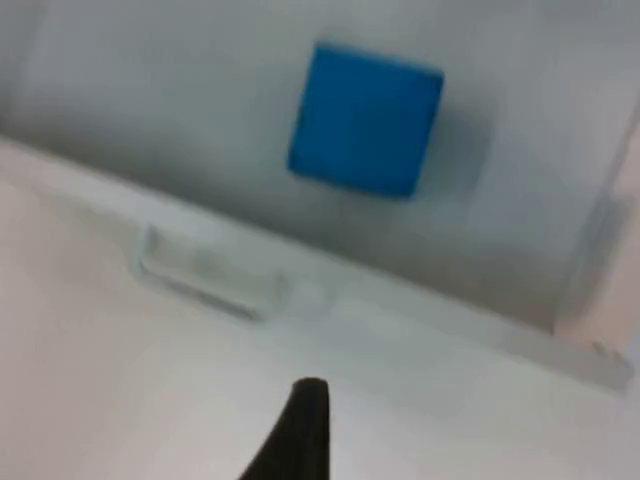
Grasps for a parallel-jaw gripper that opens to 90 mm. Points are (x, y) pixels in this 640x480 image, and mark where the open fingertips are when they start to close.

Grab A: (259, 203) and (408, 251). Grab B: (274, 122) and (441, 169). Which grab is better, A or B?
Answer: B

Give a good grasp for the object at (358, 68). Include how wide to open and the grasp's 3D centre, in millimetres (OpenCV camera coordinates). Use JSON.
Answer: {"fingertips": [[273, 117], [444, 163]], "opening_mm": 73, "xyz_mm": [16, -48, 250]}

